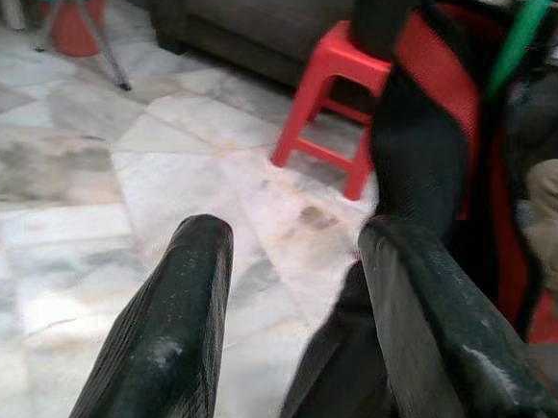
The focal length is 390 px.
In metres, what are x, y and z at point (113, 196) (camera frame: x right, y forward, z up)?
(-0.449, 1.037, 0.033)

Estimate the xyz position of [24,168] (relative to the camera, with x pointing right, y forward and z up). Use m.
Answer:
(-0.683, 1.018, 0.108)

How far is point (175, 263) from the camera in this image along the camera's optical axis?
0.068m

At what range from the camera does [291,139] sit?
1224mm

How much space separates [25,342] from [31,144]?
0.580 metres

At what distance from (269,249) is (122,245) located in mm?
381

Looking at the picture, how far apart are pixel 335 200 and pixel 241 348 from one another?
0.583 meters

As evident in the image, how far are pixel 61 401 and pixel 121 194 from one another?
51.6cm

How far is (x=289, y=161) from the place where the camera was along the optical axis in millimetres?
1323

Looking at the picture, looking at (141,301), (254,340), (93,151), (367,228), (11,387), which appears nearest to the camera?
(141,301)

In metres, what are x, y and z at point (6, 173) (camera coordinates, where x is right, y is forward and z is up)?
(-0.716, 0.995, 0.093)

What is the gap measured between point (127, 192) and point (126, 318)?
1072 mm

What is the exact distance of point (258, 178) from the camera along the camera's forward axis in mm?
1234

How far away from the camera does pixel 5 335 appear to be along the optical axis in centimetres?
76.8

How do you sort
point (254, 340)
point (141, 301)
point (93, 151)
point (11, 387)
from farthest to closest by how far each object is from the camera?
point (93, 151)
point (254, 340)
point (11, 387)
point (141, 301)

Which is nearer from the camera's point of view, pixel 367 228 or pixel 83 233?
pixel 367 228

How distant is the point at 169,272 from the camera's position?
66mm

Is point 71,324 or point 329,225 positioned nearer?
point 71,324

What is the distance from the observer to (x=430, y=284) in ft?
0.219

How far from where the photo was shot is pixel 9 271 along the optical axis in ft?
2.775

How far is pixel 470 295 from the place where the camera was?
6.4 centimetres

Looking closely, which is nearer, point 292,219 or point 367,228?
point 367,228

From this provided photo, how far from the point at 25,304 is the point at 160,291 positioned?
3.068 feet
